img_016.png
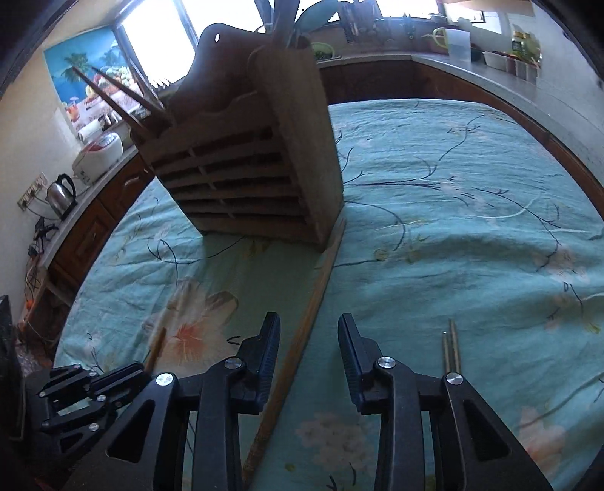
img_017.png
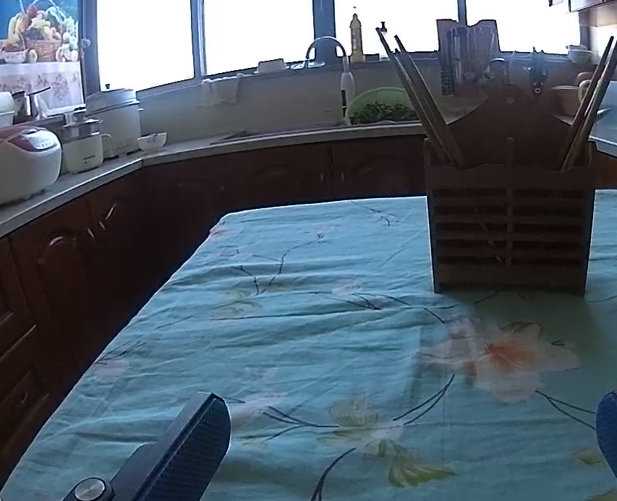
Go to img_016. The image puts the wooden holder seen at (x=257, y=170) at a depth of 0.11 metres.
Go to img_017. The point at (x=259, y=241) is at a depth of 0.58 metres.
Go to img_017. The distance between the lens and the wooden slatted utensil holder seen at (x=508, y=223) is 0.35 metres.
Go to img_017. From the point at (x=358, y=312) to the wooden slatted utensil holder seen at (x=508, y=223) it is 0.15 metres.
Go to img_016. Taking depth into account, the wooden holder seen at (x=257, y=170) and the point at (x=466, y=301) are 0.13 metres apart.
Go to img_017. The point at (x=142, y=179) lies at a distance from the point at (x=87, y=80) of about 0.80 metres.
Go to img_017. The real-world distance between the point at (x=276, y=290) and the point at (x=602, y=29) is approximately 2.14 metres.
